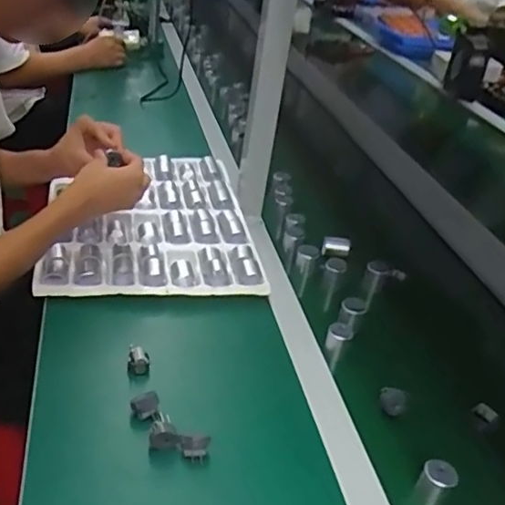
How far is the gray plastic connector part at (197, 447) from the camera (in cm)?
59.2
